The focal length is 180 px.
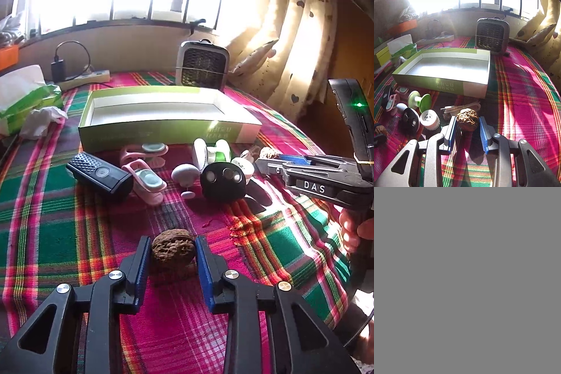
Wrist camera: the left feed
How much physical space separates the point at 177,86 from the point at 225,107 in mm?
97

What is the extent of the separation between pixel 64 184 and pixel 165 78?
0.46 m

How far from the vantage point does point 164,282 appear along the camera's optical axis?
0.350 feet

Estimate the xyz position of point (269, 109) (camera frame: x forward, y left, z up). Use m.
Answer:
(0.437, -0.238, 0.224)

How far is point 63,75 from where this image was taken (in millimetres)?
331

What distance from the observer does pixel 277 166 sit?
0.17m

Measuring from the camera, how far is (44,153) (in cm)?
17.0

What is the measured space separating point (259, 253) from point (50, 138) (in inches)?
11.40

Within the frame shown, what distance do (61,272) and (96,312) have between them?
7.5cm

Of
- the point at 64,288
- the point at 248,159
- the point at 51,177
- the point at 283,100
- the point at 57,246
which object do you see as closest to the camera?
the point at 64,288

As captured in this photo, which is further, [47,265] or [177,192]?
[177,192]

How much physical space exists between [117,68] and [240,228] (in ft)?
2.19

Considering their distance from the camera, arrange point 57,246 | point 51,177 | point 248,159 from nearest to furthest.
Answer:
1. point 57,246
2. point 51,177
3. point 248,159

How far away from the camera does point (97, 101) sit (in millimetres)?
253

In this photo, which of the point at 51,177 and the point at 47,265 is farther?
the point at 51,177

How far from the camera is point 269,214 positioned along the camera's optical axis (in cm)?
16.5

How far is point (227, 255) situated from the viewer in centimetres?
12.9

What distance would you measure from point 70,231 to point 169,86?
279 millimetres

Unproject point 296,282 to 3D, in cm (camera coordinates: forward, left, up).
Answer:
(11.6, -9.7, -8.0)

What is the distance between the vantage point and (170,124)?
0.19m

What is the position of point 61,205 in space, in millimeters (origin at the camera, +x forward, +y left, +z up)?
(129, 111, -16)

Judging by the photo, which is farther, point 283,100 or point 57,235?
point 283,100

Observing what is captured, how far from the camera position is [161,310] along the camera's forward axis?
3.66 inches
